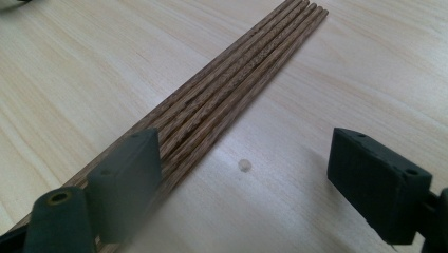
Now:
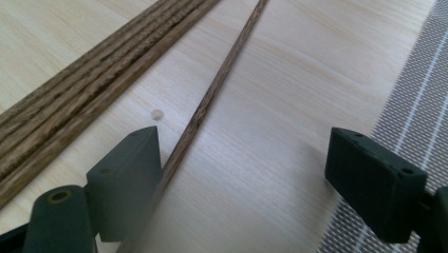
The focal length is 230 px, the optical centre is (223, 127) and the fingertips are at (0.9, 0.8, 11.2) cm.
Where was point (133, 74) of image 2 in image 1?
[217, 118]
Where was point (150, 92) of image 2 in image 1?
[236, 139]
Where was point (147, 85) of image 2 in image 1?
[235, 134]
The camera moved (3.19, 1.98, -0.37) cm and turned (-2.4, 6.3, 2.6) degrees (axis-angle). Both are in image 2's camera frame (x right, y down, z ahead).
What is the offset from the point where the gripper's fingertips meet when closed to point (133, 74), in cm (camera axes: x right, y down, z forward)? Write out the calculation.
Same point in image 1: (217, 118)
Lens distortion: small
With the camera's turn undone = (217, 118) rotated by (2.4, -6.3, -2.6) degrees = (191, 109)
Disparity in x = 191 - 133 = 58 px
Pixels from centre = 191 - 223 = -32 px
Depth = (focal length * move right - pixels from centre * move ahead) / disparity = (230 * 3.19 - (-32) * (-0.37)) / 58 = (733.7 - 11.84) / 58 = 721.86 / 58 = 12.4 cm
Right of the camera = (x - centre x) * depth / focal length = (133 - 223) * 12.4 / 230 = -4.9 cm
Down from the camera = (y - centre y) * depth / focal length = (74 - 127) * 12.4 / 230 = -2.9 cm
Offset = (right, down, depth) - fingertips = (-4.9, -2.9, 12.4) - (0.9, 0.8, 11.2) = (-5.8, -3.7, 1.2) cm
Between the fingers? no
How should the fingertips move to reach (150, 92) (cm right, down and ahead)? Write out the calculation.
Same point in image 1: (236, 139)
Lens distortion: small
With the camera's turn undone = (236, 139) rotated by (2.4, -6.3, -2.6) degrees = (211, 129)
Disparity in x = 211 - 150 = 61 px
Pixels from centre = 211 - 223 = -12 px
Depth = (focal length * move right - pixels from centre * move ahead) / disparity = (230 * 3.19 - (-12) * (-0.37)) / 61 = (733.7 - 4.44) / 61 = 729.26 / 61 = 12.0 cm
Right of the camera = (x - centre x) * depth / focal length = (150 - 223) * 12.0 / 230 = -3.8 cm
Down from the camera = (y - centre y) * depth / focal length = (92 - 127) * 12.0 / 230 = -1.8 cm
Offset = (right, down, depth) - fingertips = (-3.8, -1.8, 12.0) - (0.9, 0.8, 11.2) = (-4.7, -2.6, 0.8) cm
Between the fingers? no
